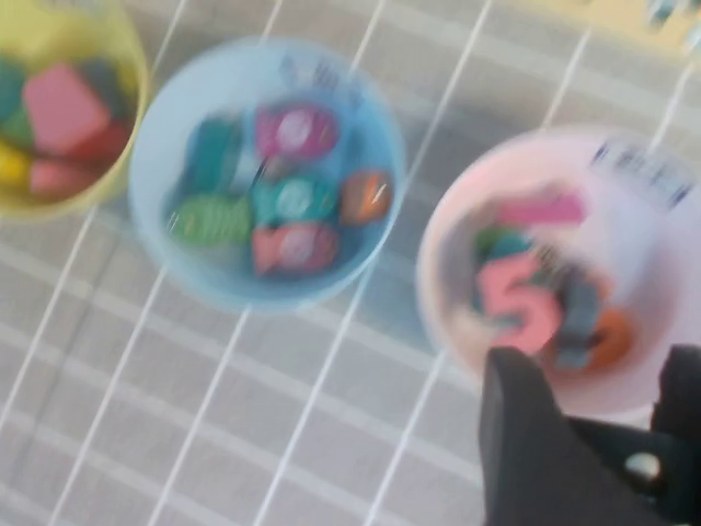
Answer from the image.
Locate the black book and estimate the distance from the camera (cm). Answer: I can't spot any black book.
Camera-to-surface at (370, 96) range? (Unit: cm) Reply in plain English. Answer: I'd estimate 27.9 cm.
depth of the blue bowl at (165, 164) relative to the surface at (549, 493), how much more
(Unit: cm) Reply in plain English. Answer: Looks like 24.1 cm.
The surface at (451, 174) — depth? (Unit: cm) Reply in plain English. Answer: Maybe 31.9 cm.
